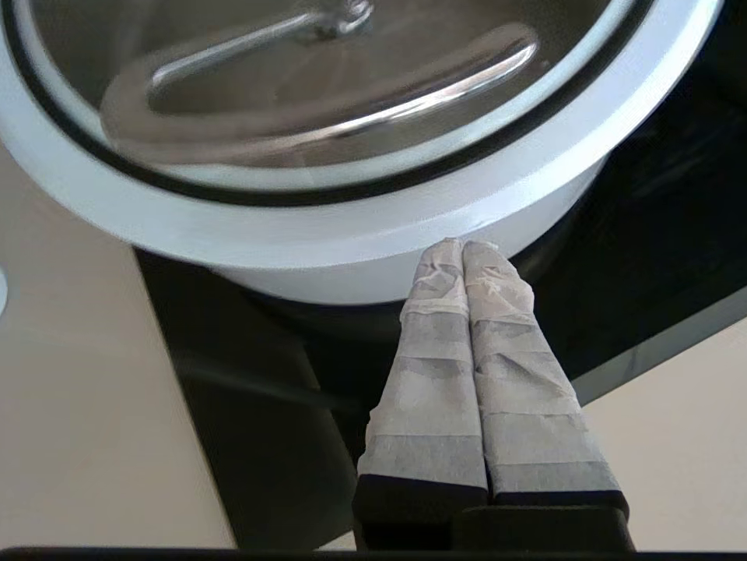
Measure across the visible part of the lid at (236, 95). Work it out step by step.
True size ≈ 19.9 cm
Edges: (51, 95), (548, 95)
Size in the image = 548 - 51 = 497 px
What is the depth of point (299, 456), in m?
0.272
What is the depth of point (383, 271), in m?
0.242
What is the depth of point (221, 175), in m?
0.187
